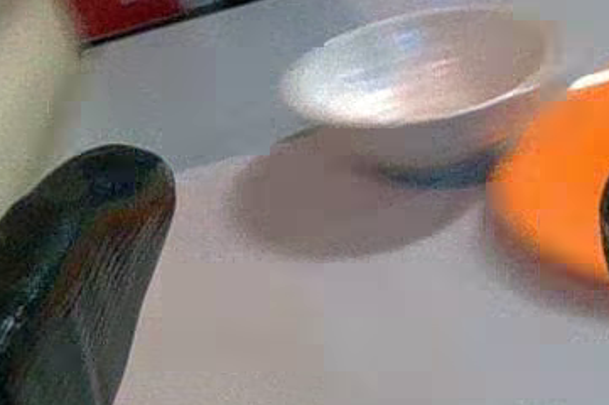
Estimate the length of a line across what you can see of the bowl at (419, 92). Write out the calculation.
Actual size ≈ 13.5 cm
Edge pixels: (306, 119), (553, 62)
Size in the image = √((553 − 306)² + (119 − 62)²) = 253 px
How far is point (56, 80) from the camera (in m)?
0.755
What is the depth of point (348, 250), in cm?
35.4
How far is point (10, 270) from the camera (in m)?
0.065
